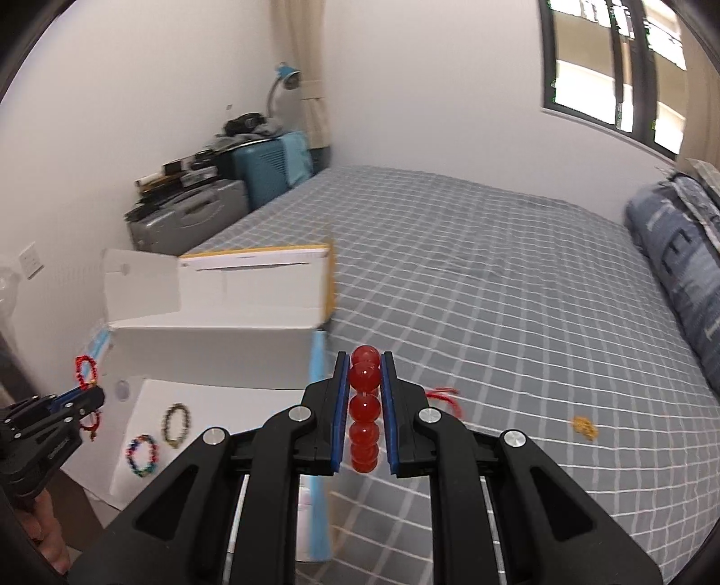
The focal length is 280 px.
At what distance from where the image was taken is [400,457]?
66 millimetres

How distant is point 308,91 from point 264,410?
1263mm

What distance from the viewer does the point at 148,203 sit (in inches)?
27.61

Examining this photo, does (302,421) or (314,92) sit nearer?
(302,421)

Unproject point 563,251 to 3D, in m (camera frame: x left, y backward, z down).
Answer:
(-0.612, -0.706, -0.132)

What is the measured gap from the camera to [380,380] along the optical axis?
0.368 ft

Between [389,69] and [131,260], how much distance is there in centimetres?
118.8

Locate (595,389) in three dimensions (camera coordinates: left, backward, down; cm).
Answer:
(-38.1, -32.6, 16.0)

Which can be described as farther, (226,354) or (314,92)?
(314,92)

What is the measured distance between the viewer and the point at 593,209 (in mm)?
852

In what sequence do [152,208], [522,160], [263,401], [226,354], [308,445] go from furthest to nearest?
[522,160] > [152,208] > [263,401] > [226,354] > [308,445]

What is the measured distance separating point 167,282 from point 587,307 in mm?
934

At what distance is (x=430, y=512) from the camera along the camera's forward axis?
22.6 centimetres

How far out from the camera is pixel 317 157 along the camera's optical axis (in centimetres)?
125.6

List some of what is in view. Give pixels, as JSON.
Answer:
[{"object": "red bead bracelet", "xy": [364, 407]}, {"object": "dark bead bracelet", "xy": [177, 422]}, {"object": "multicoloured bracelet", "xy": [143, 454]}, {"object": "red cord", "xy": [446, 396]}]

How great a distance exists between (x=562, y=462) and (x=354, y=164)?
4.473 ft

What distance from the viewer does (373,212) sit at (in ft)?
2.950

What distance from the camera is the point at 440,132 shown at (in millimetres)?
1000
